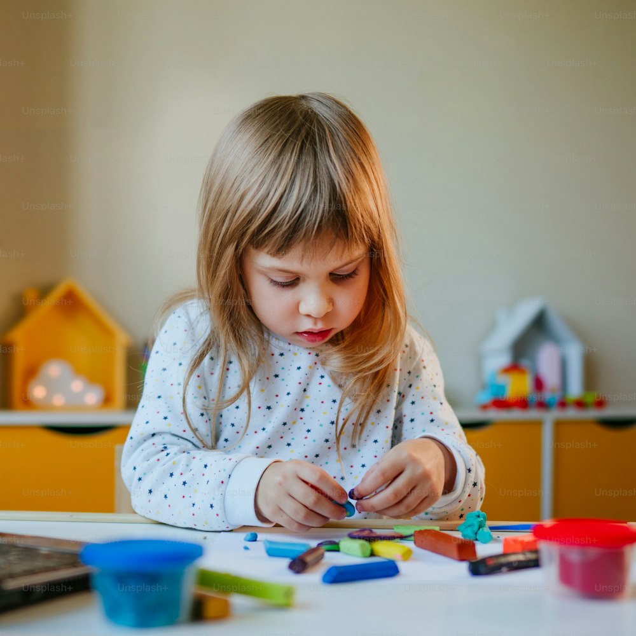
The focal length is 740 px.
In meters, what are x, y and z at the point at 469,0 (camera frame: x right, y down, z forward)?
(0.53, -1.11, 2.60)

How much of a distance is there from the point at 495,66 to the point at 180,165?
116cm

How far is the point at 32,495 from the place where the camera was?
80.6 inches

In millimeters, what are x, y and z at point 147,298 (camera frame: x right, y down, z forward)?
(-573, -65, 2500)

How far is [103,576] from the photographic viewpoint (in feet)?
1.45

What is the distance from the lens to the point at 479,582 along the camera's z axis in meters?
0.56

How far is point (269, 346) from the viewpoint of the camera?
1028 mm

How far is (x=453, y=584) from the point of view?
21.7 inches

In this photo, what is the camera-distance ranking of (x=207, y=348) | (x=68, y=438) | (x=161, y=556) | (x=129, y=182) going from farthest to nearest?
1. (x=129, y=182)
2. (x=68, y=438)
3. (x=207, y=348)
4. (x=161, y=556)

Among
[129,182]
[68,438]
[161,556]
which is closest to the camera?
[161,556]

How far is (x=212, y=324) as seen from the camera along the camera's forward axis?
98cm

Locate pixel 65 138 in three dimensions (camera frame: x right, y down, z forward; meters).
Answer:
(-0.84, -0.60, 2.47)

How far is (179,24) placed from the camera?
8.32 ft

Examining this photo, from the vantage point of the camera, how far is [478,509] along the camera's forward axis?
100 centimetres

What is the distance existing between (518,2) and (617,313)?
3.78 feet

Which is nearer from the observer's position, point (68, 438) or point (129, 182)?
point (68, 438)

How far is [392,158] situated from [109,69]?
101 cm

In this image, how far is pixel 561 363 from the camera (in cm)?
253

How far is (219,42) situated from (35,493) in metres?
1.58

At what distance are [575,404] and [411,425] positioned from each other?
1482mm

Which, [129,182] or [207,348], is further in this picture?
[129,182]

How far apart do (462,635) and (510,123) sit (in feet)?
7.95

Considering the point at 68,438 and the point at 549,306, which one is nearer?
the point at 68,438
